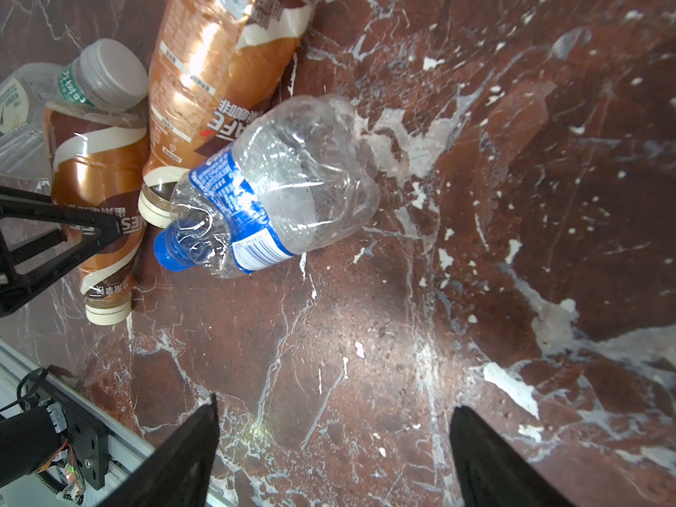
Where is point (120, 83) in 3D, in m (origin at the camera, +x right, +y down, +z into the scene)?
(-0.160, -0.118, 0.206)

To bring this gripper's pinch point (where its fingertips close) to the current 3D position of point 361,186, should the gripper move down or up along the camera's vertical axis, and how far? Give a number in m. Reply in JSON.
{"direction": "up", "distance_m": 0.078}

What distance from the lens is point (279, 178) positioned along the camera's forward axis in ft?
0.402

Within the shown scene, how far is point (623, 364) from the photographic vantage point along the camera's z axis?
0.114m

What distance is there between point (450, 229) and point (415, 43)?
86 mm

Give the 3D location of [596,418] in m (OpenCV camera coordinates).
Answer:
(0.106, 0.063, 0.119)

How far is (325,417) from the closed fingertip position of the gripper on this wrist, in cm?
9.6

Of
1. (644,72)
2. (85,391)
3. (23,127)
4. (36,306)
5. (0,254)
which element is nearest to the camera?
(644,72)

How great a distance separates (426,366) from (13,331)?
24.11 inches

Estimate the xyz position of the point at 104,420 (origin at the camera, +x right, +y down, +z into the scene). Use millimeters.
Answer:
(-260, 174, 310)

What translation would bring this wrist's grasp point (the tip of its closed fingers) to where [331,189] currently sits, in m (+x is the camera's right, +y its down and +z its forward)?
(0.001, -0.075, 0.023)

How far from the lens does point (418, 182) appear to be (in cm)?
14.4

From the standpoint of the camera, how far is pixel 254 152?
0.394 ft

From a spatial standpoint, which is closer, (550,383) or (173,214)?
(550,383)

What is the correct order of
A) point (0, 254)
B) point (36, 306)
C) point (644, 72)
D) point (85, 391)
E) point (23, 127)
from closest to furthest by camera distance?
point (644, 72)
point (0, 254)
point (23, 127)
point (85, 391)
point (36, 306)

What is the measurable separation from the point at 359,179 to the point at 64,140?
19.8cm

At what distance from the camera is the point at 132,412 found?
0.282 meters

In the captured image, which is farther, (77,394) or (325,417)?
(77,394)

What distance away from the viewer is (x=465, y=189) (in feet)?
0.441

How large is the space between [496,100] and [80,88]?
0.275 metres

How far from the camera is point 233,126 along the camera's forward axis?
0.153 m

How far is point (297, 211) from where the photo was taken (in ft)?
0.410

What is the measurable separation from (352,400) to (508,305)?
99mm

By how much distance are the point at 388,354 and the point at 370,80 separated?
13.7cm

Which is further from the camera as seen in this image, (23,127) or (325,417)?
(23,127)

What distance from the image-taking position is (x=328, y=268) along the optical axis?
0.557ft

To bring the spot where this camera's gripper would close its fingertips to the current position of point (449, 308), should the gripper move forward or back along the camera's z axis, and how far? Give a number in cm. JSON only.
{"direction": "forward", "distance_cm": 4.7}
